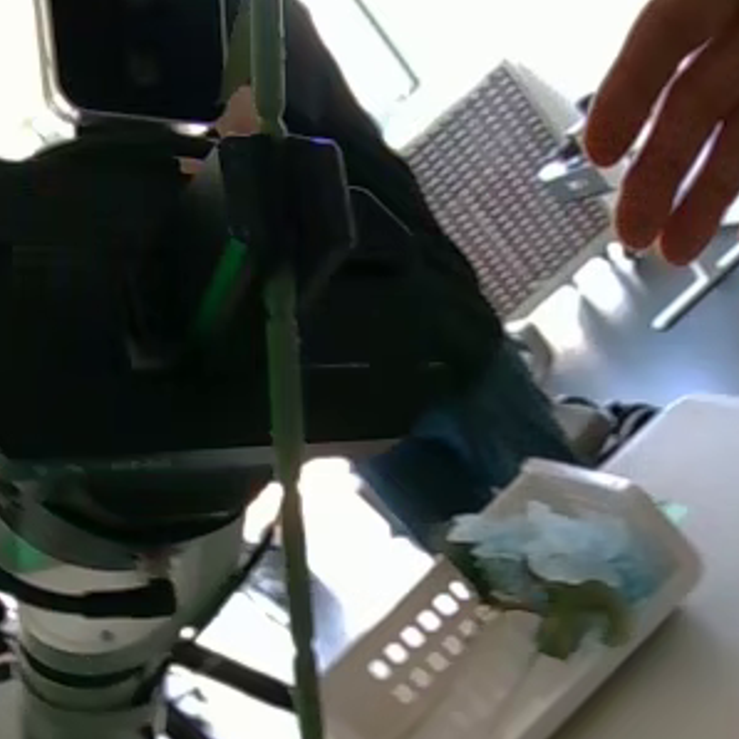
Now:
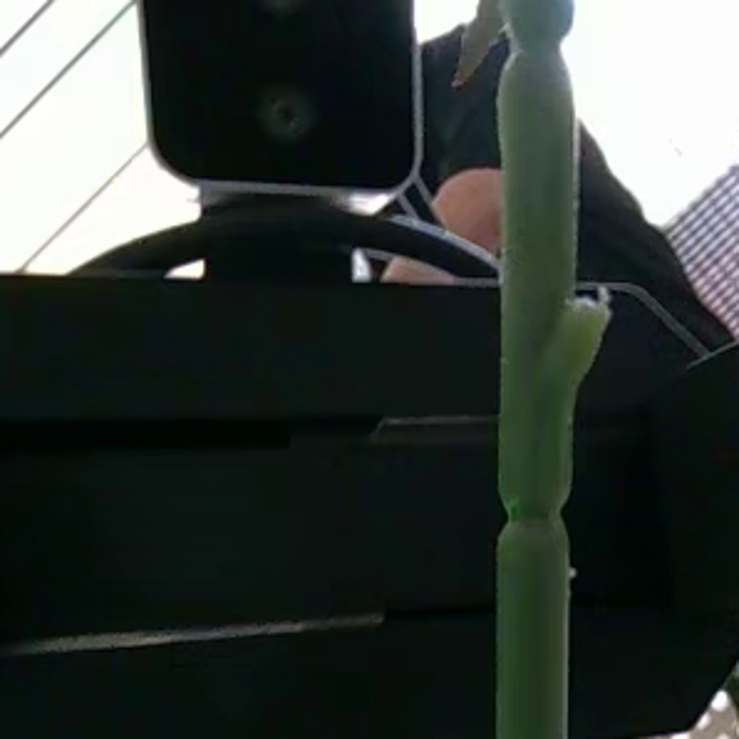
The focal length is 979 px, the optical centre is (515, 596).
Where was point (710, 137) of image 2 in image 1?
[447, 68]
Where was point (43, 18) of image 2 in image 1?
out of view
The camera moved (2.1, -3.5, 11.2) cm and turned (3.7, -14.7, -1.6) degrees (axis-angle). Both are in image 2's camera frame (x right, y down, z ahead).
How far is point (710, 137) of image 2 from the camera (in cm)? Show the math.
Same point in image 1: (447, 68)
Lens distortion: small
With the camera's turn undone = (447, 68) rotated by (-3.7, 14.7, 1.6) degrees = (712, 141)
Disparity in y = 141 − 137 = 4 px, too small to triangulate
Depth ≈ 413.5 cm
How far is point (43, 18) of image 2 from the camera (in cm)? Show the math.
Same point in image 1: out of view, so can't triangulate
Depth ≈ 351.1 cm
